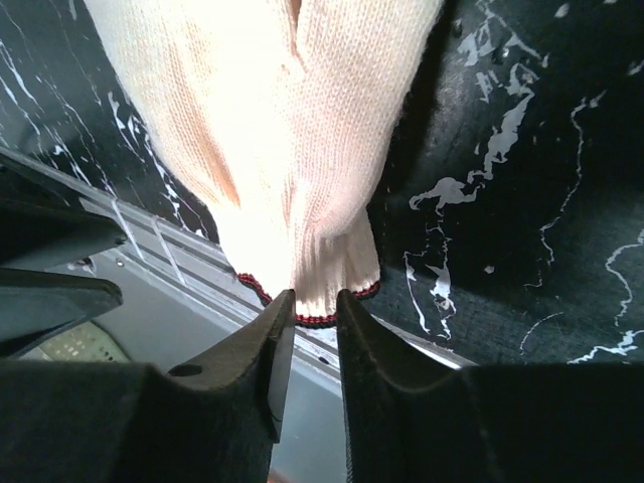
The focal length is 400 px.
In this wrist-cam shot, is the white knit glove on the left or the right side of the fingers?
left

9 mm forward along the gripper axis — would that still leave it short of the white knit glove? Return a boolean.
true

